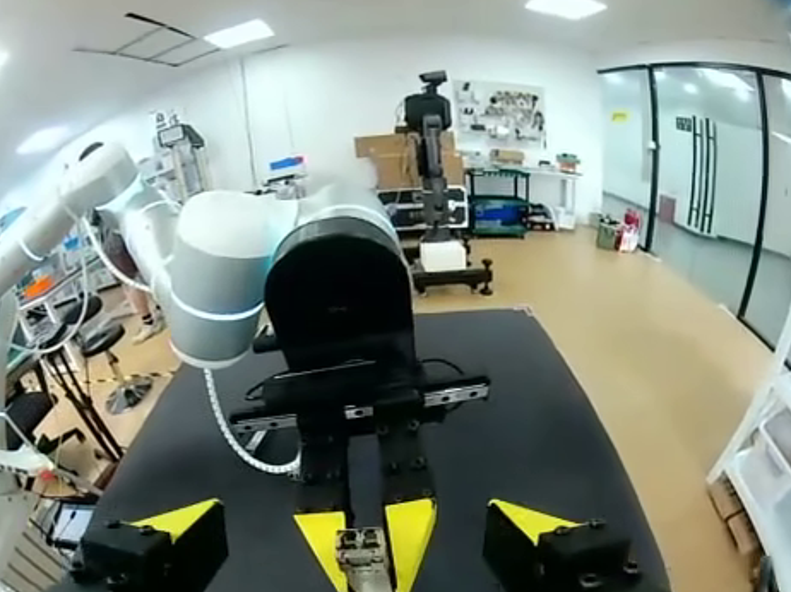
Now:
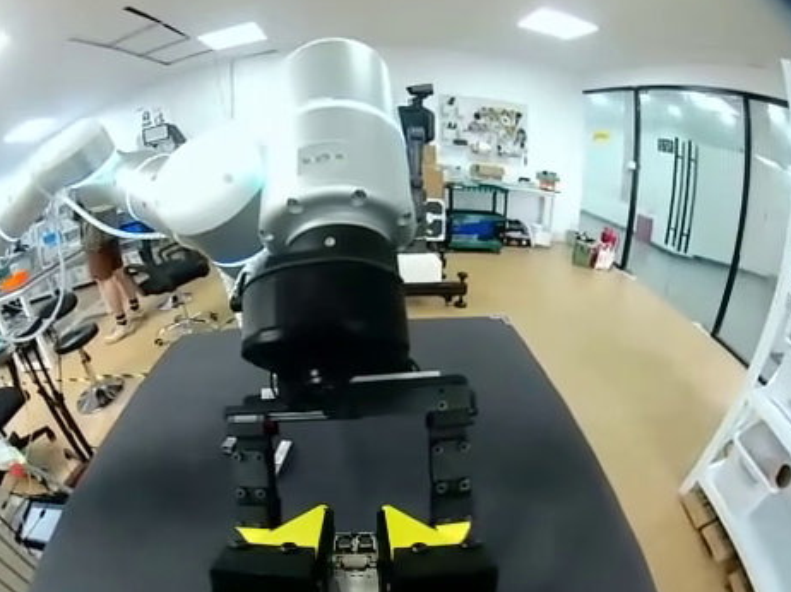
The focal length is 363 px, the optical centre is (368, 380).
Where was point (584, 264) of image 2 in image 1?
[609, 247]
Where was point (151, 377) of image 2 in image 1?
[178, 376]
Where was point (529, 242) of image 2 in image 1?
[553, 225]
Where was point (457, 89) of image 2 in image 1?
[472, 74]
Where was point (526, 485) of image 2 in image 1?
[546, 483]
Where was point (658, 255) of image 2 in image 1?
[682, 236]
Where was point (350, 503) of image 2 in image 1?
[370, 504]
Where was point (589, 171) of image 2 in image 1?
[610, 152]
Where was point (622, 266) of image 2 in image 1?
[646, 248]
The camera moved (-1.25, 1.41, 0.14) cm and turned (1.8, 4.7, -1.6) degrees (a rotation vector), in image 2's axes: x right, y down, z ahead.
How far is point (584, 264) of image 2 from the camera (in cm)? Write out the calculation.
Match in image 1: (609, 247)
Lens distortion: too large to triangulate
Estimated depth ≈ 325.0 cm
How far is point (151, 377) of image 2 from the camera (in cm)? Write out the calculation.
Match in image 1: (178, 376)
Lens distortion: too large to triangulate
Estimated depth ≈ 56.6 cm
